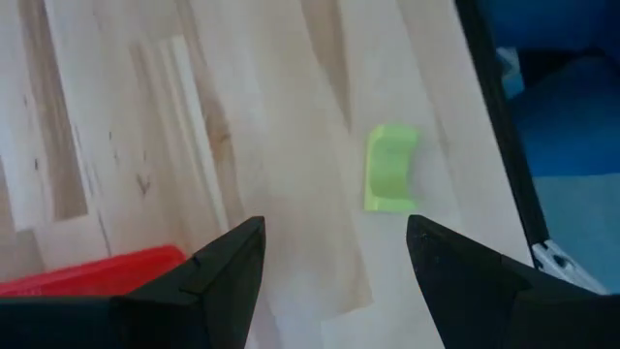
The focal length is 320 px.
From the hand's current position, the light green block is to the right.
